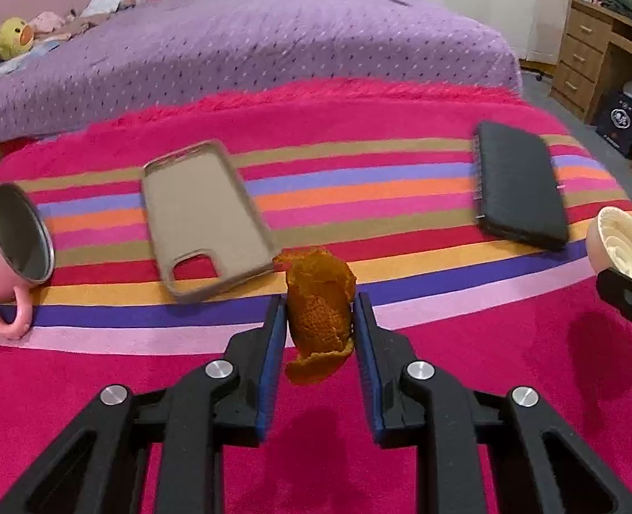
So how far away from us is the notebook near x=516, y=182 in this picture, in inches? ~9.6 in.
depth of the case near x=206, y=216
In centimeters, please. ~23.9 cm.
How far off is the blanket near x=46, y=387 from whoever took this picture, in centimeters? ~15.2 cm.
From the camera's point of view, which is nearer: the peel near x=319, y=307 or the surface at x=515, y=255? The peel near x=319, y=307.
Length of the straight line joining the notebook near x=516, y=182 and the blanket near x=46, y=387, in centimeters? ~36.4 cm.
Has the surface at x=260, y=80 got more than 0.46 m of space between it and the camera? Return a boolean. True
